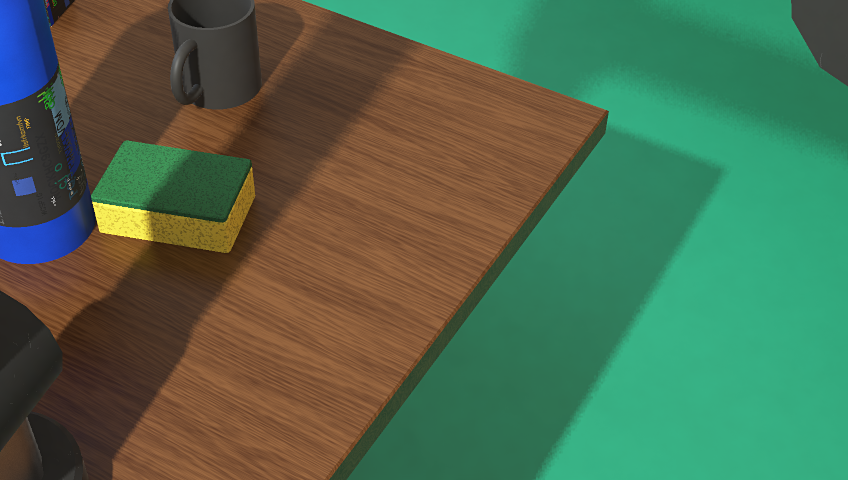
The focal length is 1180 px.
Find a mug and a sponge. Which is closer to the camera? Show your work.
Mug: at (214, 53), depth: about 101.7 cm
Sponge: at (174, 196), depth: about 91.9 cm
Compare the depths: 91.9 < 101.7
Closer to the camera: sponge
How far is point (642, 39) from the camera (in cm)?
219.6
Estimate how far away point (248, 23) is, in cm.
102.0
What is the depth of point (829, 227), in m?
1.849
